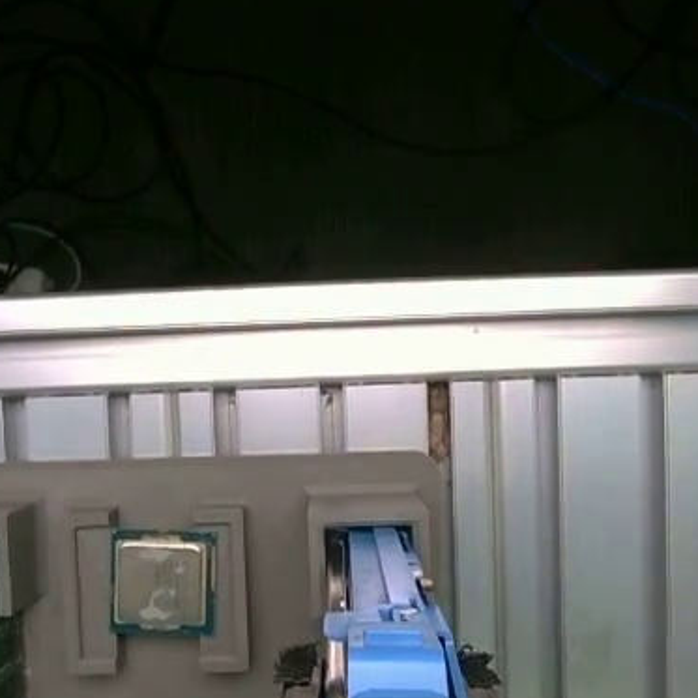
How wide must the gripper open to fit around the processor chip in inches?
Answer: 1.4 inches
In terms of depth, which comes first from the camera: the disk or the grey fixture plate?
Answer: the disk
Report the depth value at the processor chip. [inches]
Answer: 10.2 inches
